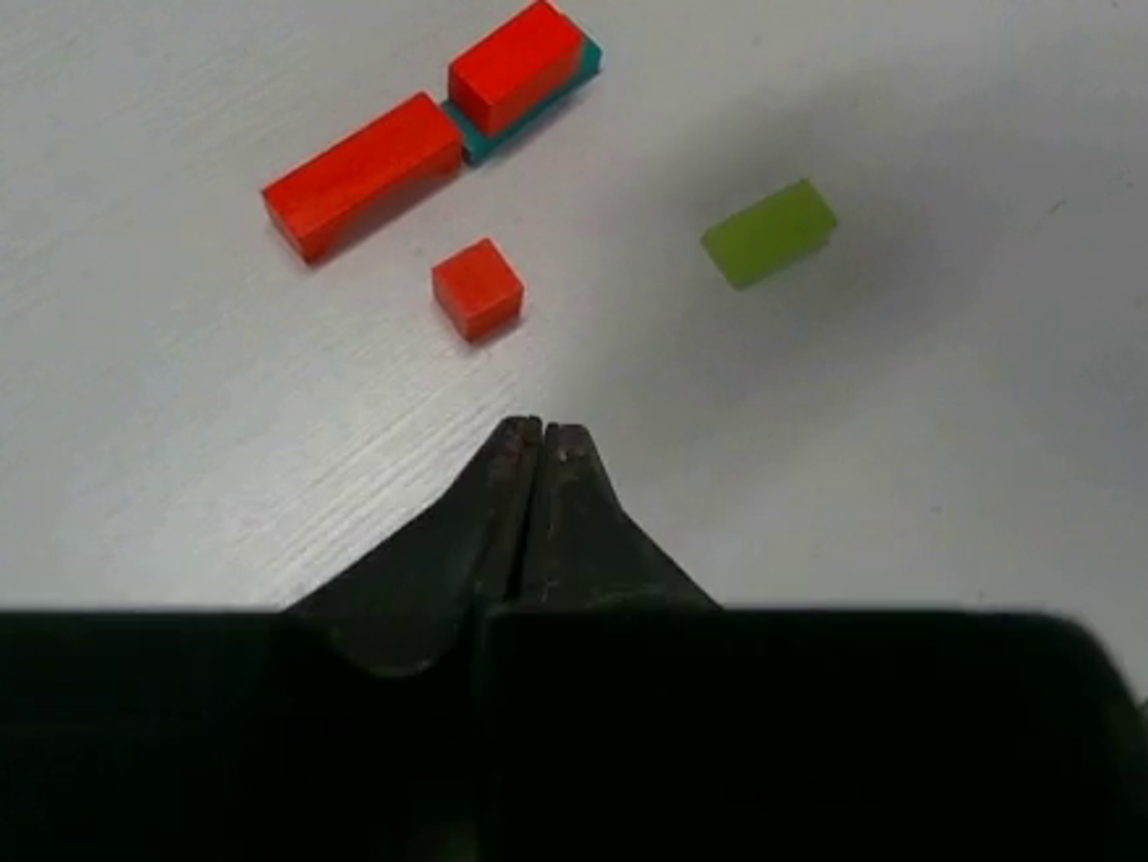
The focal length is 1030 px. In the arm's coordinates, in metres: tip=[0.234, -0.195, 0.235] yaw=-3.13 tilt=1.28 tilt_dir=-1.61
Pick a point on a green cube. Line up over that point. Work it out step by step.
Green cube: at (771, 234)
Where the gripper would land: (463, 622)
Gap right in the image ~ 0.117 m
Gap up in the image ~ 0.154 m
Image right, in the arm's axes = (cos(yaw), sin(yaw)) = (cos(-3.13), sin(-3.13)) = (-1.000, -0.012)
Image up, in the arm's axes = (-sin(yaw), cos(yaw)) = (0.012, -1.000)
Move = gap right * image right + gap up * image up = 0.117 * (-1.000, -0.012) + 0.154 * (0.012, -1.000) = (-0.115, -0.155) m
New position = tip + move = (0.234, -0.195) + (-0.115, -0.155) = (0.119, -0.350) m
Length of the move = sqrt((-0.115)**2 + (-0.155)**2) = 0.193 m
Lined up before moving (within 0.02 m)? 0.193 >= 0.02, so no
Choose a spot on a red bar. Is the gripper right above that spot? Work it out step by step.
Red bar: at (410, 142)
Where the gripper would land: (463, 622)
Gap right in the image ~ -0.030 m
Gap up in the image ~ 0.174 m
Image right, in the arm's axes = (cos(yaw), sin(yaw)) = (cos(-3.13), sin(-3.13)) = (-1.000, -0.012)
Image up, in the arm's axes = (-sin(yaw), cos(yaw)) = (0.012, -1.000)
Move = gap right * image right + gap up * image up = -0.030 * (-1.000, -0.012) + 0.174 * (0.012, -1.000) = (0.032, -0.174) m
New position = tip + move = (0.234, -0.195) + (0.032, -0.174) = (0.266, -0.369) m
Length of the move = sqrt(0.032**2 + (-0.174)**2) = 0.177 m
Lined up (within 0.02 m)? 0.177 >= 0.02, so no
